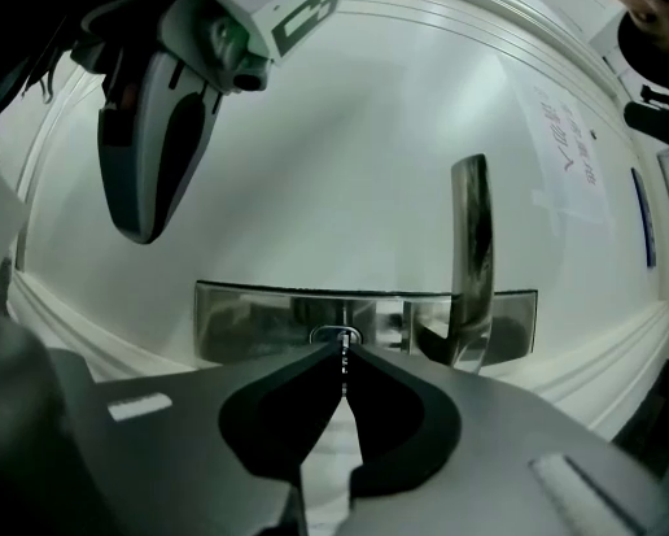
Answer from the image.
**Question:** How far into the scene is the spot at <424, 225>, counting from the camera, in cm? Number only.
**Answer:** 15.2

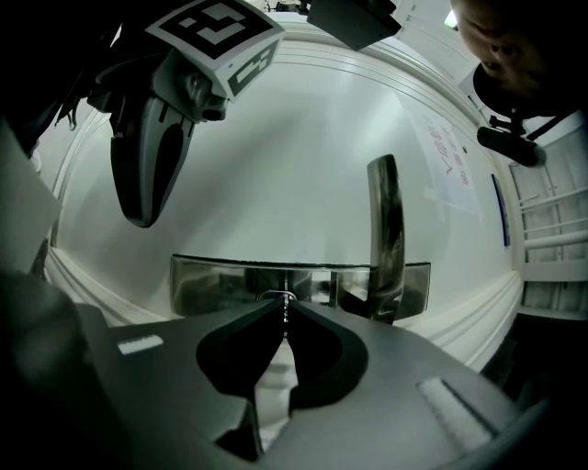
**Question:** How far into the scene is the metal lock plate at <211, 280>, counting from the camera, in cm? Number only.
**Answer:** 13.0

